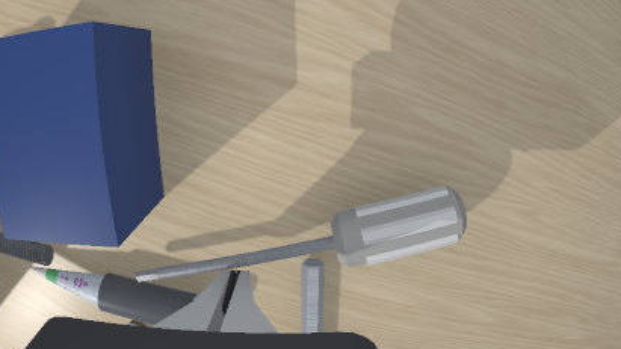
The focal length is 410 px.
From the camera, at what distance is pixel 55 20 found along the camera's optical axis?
0.14m

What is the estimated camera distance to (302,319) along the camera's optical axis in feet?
0.56

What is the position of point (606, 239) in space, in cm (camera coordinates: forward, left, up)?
(17.2, -15.5, -3.6)

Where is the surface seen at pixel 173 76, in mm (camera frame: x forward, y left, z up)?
(145, 52, 37)

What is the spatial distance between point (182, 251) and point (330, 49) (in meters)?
0.10

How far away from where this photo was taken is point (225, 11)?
0.14m

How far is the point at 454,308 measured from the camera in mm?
178

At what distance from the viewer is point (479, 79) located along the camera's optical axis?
0.487 ft

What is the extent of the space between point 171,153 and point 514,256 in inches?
6.22

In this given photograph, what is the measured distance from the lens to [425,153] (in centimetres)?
15.6

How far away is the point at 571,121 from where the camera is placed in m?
0.15

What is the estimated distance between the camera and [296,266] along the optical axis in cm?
16.9
